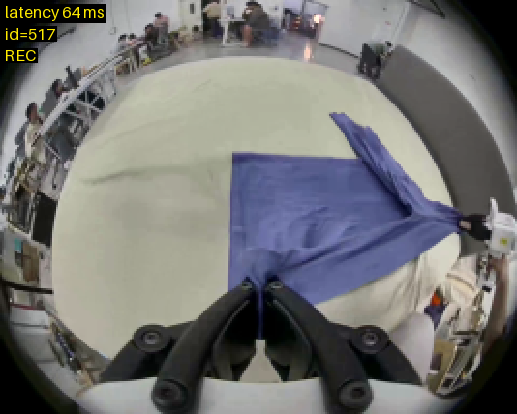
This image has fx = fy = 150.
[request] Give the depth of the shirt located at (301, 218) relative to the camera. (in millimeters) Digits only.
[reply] 242
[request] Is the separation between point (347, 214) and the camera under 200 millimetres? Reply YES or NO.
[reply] NO.
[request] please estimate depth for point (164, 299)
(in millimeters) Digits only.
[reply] 235
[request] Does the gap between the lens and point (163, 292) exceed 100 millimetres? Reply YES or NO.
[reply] YES.
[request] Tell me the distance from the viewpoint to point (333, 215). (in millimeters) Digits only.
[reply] 246
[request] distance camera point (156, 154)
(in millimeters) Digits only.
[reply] 351
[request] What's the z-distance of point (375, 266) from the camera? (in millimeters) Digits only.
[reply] 270
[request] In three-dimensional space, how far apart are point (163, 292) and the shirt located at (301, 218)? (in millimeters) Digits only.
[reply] 307
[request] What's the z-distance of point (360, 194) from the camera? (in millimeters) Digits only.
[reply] 271
